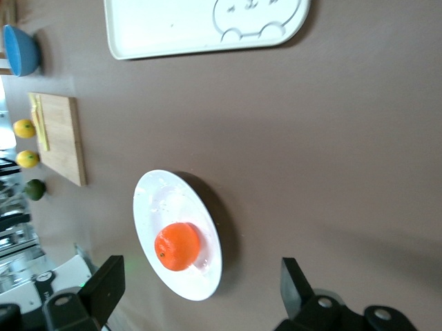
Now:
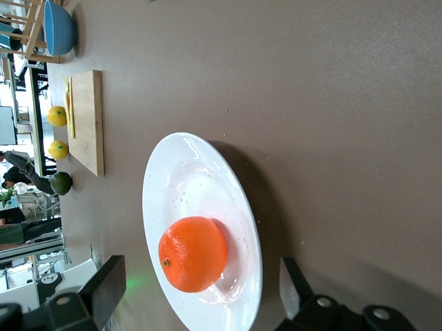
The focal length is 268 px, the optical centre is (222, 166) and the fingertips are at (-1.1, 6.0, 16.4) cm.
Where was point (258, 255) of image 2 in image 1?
[218, 245]
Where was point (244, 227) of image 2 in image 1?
[209, 227]
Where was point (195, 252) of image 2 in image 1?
[180, 246]
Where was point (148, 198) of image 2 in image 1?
[138, 209]
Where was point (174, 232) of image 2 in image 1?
[165, 235]
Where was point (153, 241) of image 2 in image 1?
[145, 239]
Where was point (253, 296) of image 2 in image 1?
[218, 268]
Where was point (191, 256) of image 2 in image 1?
[178, 249]
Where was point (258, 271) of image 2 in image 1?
[219, 253]
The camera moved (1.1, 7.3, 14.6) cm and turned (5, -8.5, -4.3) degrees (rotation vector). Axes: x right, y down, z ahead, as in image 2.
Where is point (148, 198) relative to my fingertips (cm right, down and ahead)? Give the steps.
Same point in image 1: (138, 209)
Lens distortion: small
Corrected for the turn = (138, 209) rotated by (-5, 8.5, 4.3) degrees = (175, 227)
Shift in y = 227 - 198 = 29 px
Pixels from centre = 227 - 166 = 61 px
Depth = (focal length * move down - pixels from centre * move ahead) / shift = (268 * 7.3 - 61 * 14.6) / 29 = (1956.4 - 890.6) / 29 = 1065.8 / 29 = 36.8 cm
Right of the camera = (x - centre x) * depth / focal length = (148 - 222) * 36.8 / 268 = -10.2 cm
Down from the camera = (y - centre y) * depth / focal length = (198 - 166) * 36.8 / 268 = 4.4 cm
Offset = (right, down, depth) - fingertips = (-10.2, 4.4, 36.8) - (-1.1, 6.0, 16.4) = (-9.1, -1.6, 20.4) cm
Is that point where the fingertips would close? no
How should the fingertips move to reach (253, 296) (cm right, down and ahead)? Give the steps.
Same point in image 1: (218, 268)
Lens distortion: small
Corrected for the turn = (218, 268) rotated by (-5, 8.5, 4.3) degrees = (250, 298)
Shift in x = 250 - 253 = -3 px, too small to triangulate
Depth by eye: about 22.0 cm
Right of the camera = (x - centre x) * depth / focal length = (253 - 222) * 22.0 / 268 = 2.5 cm
Down from the camera = (y - centre y) * depth / focal length = (296 - 166) * 22.0 / 268 = 10.7 cm
Offset = (right, down, depth) - fingertips = (2.5, 10.7, 22.0) - (-1.1, 6.0, 16.4) = (3.6, 4.7, 5.6) cm
Is that point where the fingertips would close? no
